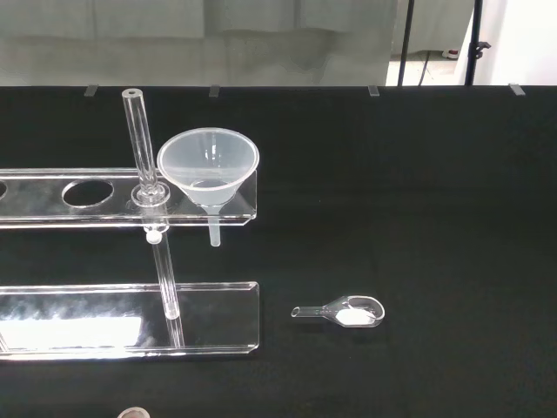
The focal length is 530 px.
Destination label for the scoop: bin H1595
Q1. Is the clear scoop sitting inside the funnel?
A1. No

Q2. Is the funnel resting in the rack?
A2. Yes

Q3. I'm trying to figure out if the spot at 235,204 or the point at 206,55 is closer to the camera. Which?
A3. the spot at 235,204

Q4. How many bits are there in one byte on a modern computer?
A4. Eight

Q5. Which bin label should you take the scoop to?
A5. H1595

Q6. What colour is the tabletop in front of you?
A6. Black

